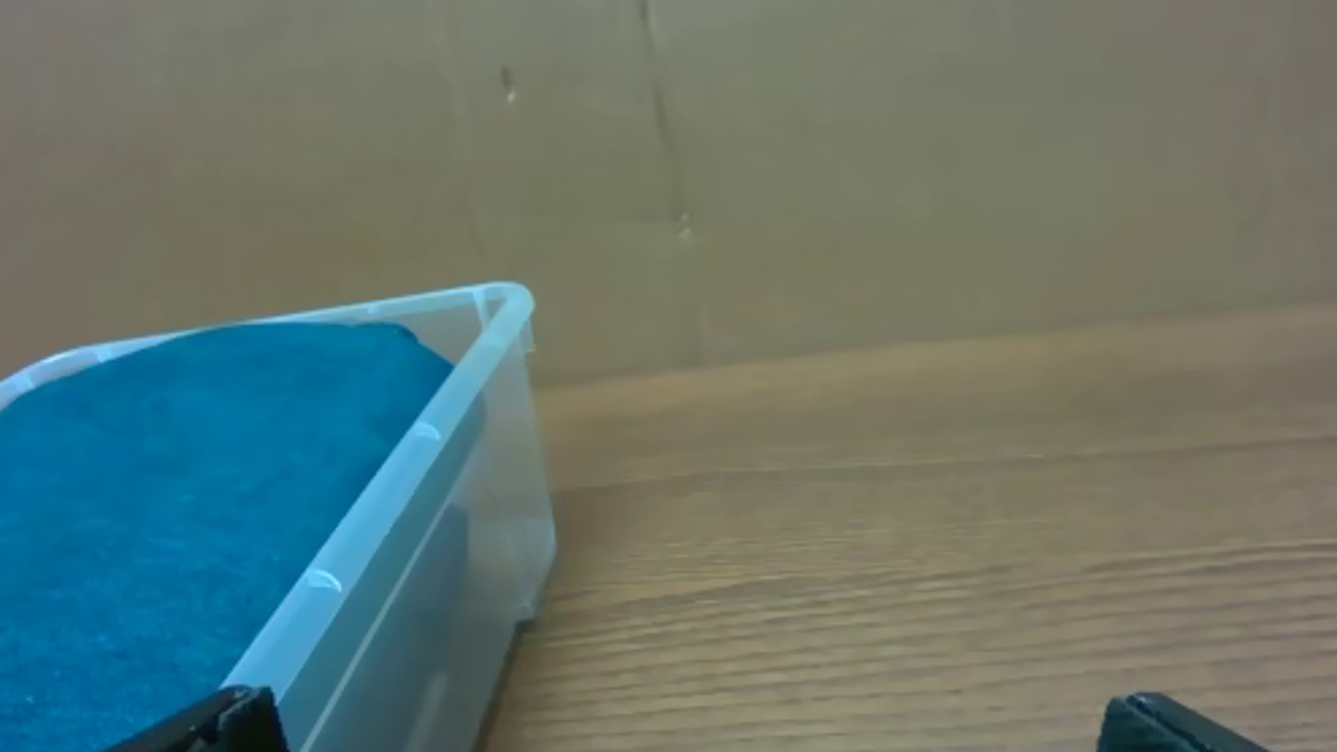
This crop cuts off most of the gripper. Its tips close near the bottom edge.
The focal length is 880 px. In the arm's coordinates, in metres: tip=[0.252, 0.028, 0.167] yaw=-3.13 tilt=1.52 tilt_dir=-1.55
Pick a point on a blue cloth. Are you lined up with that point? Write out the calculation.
Blue cloth: at (77, 528)
Going straight down, the gripper lands: below the picture
Offset right in the picture ≈ -0.214 m
Offset up in the picture ≈ 0.166 m
Picture right, in the arm's axes = (cos(yaw), sin(yaw)) = (cos(-3.13), sin(-3.13)) = (-1.000, -0.012)
Picture up, in the arm's axes = (-sin(yaw), cos(yaw)) = (0.012, -1.000)
Move = offset right · picture right + offset up · picture up = -0.214 · (-1.000, -0.012) + 0.166 · (0.012, -1.000) = (0.216, -0.163) m
New position = tip + move = (0.252, 0.028) + (0.216, -0.163) = (0.468, -0.135) m
Distance to move = √(0.216² + (-0.163)²) = 0.271 m
Lined up (within 0.02 m)? 0.271 ≥ 0.02, so no
